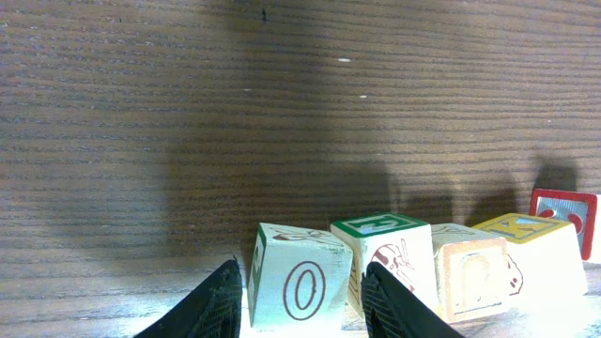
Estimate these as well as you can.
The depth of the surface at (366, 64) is 5.4 inches.
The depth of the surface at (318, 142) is 5.2 inches.
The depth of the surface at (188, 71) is 4.7 inches.
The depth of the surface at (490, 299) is 4.6 inches.
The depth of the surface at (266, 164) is 5.0 inches.
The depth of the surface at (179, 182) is 4.7 inches.
